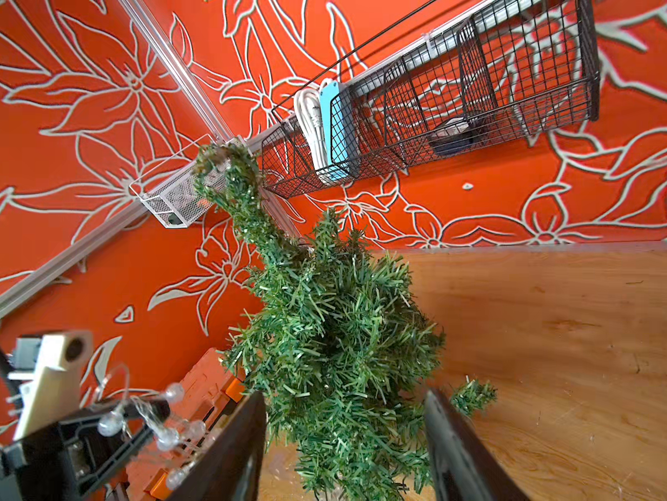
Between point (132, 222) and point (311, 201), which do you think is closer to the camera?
point (132, 222)

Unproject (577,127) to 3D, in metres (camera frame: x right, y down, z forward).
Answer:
(0.370, -0.174, 0.402)

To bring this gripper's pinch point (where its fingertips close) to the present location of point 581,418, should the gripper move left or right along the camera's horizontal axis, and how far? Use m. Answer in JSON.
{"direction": "right", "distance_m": 0.292}

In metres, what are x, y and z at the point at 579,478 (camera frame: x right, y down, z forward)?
(0.265, 0.228, 0.293)

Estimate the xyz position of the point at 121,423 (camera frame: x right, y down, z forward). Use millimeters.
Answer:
(-205, 156, 286)

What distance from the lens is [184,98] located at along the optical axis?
794mm

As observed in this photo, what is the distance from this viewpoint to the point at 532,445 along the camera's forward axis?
33.2 centimetres

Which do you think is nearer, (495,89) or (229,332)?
(495,89)

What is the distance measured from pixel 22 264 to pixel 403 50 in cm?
80.7

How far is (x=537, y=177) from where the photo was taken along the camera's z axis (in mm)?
476

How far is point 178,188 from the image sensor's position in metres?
0.64

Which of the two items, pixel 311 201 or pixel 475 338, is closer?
pixel 475 338

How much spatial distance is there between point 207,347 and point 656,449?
0.89 m

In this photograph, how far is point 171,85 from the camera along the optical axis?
77.2cm

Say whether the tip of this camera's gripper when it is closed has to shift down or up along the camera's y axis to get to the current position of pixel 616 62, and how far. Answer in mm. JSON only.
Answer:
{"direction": "up", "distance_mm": 274}

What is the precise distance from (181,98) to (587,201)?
971 mm

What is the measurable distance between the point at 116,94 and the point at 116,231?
0.31 m

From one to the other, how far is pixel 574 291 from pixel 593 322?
0.194 ft

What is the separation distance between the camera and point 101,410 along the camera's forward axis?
0.960 ft

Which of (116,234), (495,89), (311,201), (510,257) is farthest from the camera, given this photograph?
(311,201)

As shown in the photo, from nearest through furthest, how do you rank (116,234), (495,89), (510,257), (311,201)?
(495,89) < (510,257) < (116,234) < (311,201)

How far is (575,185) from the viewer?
452mm

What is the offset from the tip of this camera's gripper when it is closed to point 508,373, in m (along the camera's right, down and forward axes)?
(0.252, 0.119, 0.304)

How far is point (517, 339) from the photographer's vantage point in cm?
42.7

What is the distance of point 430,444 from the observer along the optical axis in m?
0.10

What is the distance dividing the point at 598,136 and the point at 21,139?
1.03 meters

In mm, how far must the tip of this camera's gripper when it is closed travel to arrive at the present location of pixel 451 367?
424
